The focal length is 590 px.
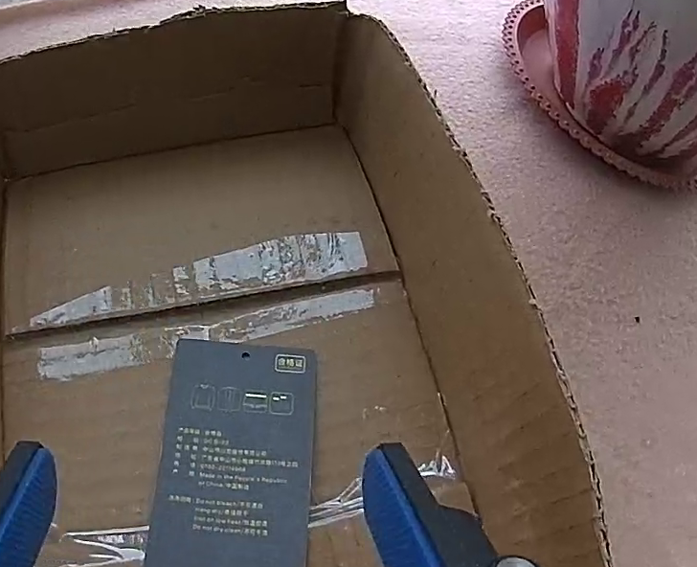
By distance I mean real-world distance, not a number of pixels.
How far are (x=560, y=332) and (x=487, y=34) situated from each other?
18.8 centimetres

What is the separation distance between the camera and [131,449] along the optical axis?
0.181 metres

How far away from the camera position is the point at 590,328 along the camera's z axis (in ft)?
0.770

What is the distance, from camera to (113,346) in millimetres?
198

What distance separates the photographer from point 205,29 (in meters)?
0.205

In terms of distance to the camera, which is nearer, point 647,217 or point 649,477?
point 649,477

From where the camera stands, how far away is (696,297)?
25.3cm

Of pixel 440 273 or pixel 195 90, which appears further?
pixel 195 90

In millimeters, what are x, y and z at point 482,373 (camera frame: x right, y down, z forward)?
(43, 28, 184)

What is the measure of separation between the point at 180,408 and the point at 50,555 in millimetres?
67

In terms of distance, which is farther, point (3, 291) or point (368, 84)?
point (368, 84)

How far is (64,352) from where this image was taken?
19.4 centimetres

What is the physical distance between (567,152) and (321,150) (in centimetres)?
12.8

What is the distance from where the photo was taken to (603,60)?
0.238 metres

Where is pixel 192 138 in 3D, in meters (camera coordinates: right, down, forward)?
(-0.065, -0.063, 0.243)

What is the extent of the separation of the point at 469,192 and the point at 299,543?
0.394ft

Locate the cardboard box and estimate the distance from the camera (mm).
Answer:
(491, 248), 173 mm

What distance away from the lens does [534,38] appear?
0.327 meters
